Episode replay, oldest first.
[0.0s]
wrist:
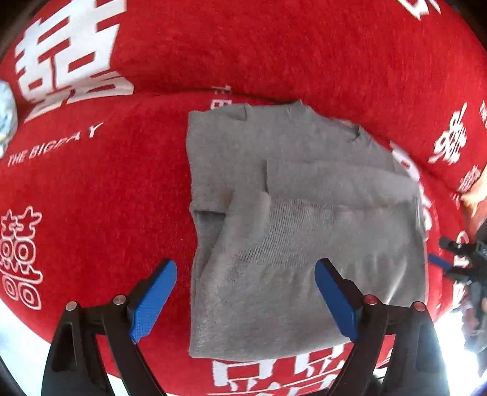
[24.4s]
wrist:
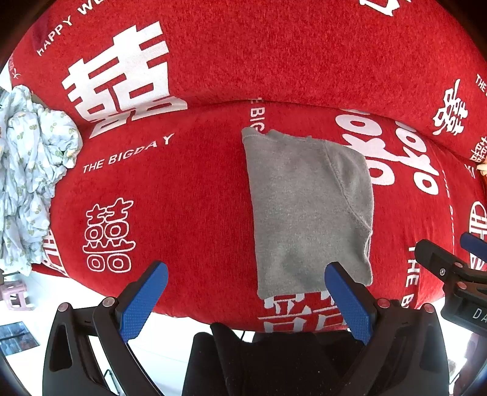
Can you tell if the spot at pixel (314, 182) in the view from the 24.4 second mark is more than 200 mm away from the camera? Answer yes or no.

Yes.

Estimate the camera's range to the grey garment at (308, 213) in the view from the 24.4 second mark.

Roughly 282 mm.

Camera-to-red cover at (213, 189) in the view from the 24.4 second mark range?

Around 365 mm.

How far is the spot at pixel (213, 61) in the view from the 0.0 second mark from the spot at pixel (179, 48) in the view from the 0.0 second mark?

I get 64 mm.

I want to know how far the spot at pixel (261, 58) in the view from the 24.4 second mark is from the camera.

The camera is 264 mm from the spot at pixel (261, 58) in the view from the 24.4 second mark.

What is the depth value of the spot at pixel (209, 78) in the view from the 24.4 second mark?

It's about 306 mm away.

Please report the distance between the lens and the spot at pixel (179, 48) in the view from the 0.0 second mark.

About 225 mm.

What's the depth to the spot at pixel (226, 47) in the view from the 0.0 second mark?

I'd say 228 mm.

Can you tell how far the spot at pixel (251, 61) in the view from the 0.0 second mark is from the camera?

Around 256 mm.

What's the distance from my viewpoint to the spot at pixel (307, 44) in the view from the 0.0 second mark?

That's 207 mm.

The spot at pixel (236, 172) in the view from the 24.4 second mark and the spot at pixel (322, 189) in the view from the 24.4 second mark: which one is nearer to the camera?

The spot at pixel (322, 189) in the view from the 24.4 second mark sits closer.

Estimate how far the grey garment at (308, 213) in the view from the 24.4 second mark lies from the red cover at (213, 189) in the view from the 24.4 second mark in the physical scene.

Somewhere around 187 mm.

